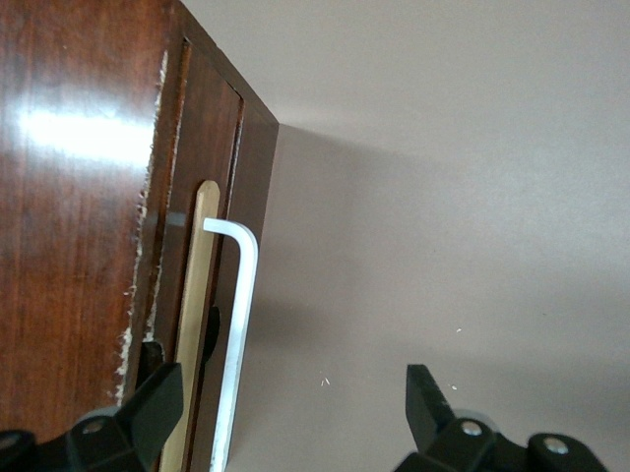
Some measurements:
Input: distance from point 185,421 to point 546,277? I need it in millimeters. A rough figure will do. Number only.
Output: 319
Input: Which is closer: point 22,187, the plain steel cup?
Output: not visible
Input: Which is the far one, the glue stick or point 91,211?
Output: not visible
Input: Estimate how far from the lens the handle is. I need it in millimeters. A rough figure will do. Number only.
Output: 214
